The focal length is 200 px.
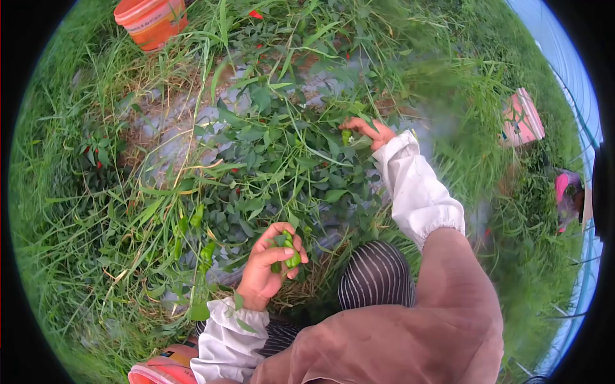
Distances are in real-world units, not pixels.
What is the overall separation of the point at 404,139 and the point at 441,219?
0.602 feet

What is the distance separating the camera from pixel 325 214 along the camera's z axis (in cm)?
56.4

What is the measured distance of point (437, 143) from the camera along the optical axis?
639 millimetres

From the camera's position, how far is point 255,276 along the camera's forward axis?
28.5 centimetres

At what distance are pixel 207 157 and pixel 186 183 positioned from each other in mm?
186

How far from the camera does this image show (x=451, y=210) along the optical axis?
0.908 feet

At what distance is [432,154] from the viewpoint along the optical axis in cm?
64.7

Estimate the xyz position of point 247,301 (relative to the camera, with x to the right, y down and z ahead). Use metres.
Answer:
(-0.105, 0.185, 0.289)

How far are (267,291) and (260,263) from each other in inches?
2.56

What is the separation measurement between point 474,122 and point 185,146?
1.108m

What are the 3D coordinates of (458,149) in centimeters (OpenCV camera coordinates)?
(59.9, -17.7, 60.9)

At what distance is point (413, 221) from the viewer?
322 mm

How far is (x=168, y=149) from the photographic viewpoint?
547 millimetres

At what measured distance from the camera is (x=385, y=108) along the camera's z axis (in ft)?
2.135

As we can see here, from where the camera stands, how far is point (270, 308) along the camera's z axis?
0.605 meters

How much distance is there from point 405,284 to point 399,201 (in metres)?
0.172

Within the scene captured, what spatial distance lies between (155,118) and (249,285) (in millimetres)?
693

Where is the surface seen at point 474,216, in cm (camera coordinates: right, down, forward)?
(79.1, 11.2, 68.9)
